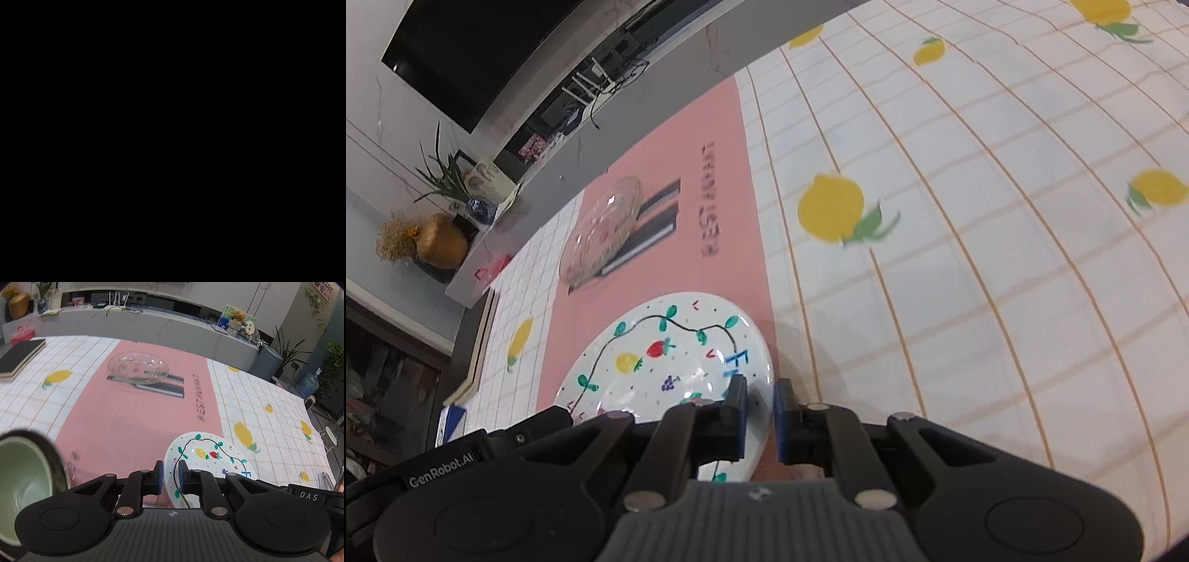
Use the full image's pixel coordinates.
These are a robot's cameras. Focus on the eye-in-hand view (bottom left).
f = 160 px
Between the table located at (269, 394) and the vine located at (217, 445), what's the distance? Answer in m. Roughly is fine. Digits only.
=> 0.43
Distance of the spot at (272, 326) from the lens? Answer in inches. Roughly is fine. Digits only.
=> 53
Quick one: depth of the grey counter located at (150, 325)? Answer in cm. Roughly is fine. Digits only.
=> 123
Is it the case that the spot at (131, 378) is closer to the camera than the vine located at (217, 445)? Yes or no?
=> no
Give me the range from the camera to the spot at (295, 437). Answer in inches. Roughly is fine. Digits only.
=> 15
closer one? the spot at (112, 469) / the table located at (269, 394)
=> spot at (112, 469)
